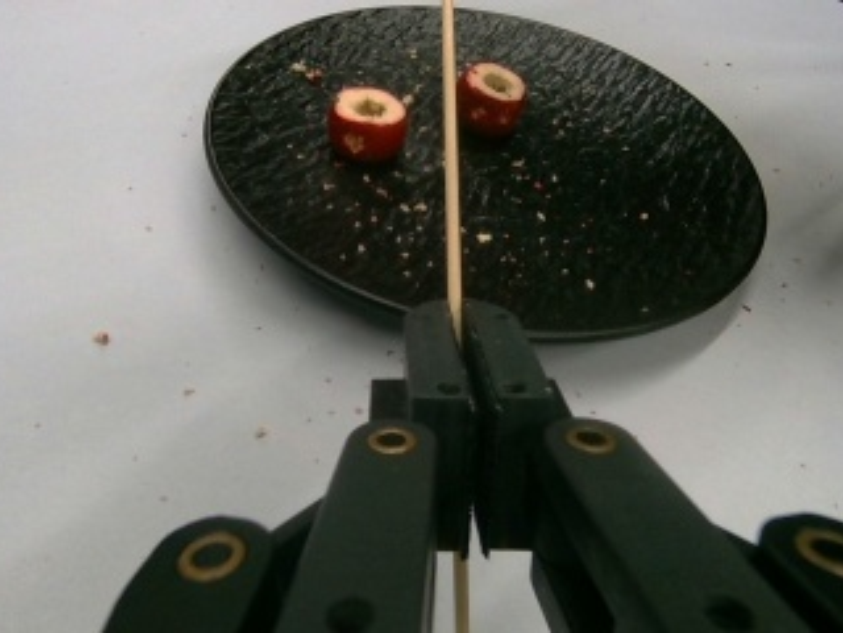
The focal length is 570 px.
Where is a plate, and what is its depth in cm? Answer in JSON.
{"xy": [615, 209], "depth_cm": 21.3}
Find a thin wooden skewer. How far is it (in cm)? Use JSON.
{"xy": [454, 301], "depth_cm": 11.3}
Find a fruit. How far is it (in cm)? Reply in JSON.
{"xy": [364, 112], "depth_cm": 21.5}
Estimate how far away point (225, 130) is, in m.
0.200
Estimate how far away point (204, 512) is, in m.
0.136
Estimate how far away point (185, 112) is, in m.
0.243
